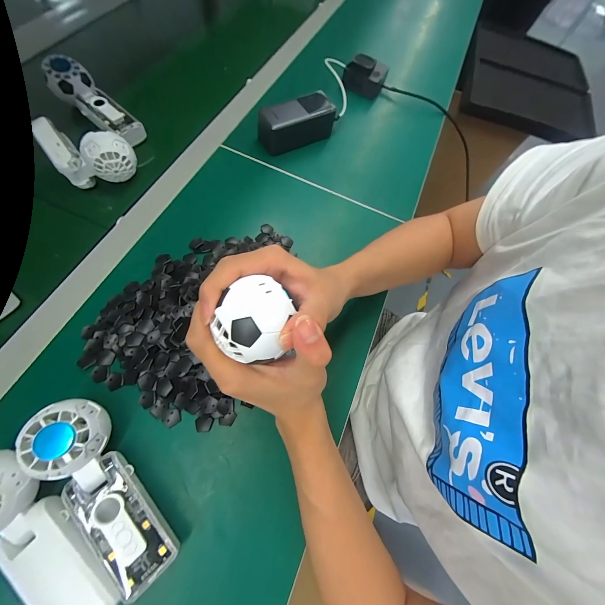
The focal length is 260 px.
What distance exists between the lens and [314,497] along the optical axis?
221 mm

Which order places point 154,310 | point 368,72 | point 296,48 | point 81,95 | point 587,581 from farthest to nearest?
point 296,48 > point 368,72 > point 81,95 > point 154,310 > point 587,581

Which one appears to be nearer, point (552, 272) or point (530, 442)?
point (530, 442)

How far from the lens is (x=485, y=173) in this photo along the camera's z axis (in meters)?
1.114

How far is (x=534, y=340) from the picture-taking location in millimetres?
188

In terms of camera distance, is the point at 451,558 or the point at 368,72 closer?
the point at 451,558

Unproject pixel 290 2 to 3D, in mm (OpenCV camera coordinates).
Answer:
(-37, -895, 784)

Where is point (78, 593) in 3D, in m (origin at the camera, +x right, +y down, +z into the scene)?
(-0.176, 0.230, 0.207)

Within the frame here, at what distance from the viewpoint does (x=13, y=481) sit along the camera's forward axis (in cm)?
21.6

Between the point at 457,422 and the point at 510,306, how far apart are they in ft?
0.340

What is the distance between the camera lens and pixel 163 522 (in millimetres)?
243

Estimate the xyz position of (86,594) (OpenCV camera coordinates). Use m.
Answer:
(-0.171, 0.231, 0.208)

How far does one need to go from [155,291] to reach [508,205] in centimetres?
40.7

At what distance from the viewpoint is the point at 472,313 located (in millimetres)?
248

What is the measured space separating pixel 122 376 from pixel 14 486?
11.1 cm

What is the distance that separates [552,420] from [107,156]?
534 millimetres

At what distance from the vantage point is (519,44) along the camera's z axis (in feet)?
3.454

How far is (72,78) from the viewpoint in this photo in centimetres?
41.7

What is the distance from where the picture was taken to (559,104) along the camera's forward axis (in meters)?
0.933

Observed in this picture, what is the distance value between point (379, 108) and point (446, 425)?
611 millimetres

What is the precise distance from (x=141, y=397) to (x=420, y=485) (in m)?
0.311

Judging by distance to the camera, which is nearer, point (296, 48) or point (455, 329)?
point (455, 329)

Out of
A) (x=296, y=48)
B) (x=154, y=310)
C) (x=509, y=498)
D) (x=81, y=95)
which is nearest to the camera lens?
(x=509, y=498)
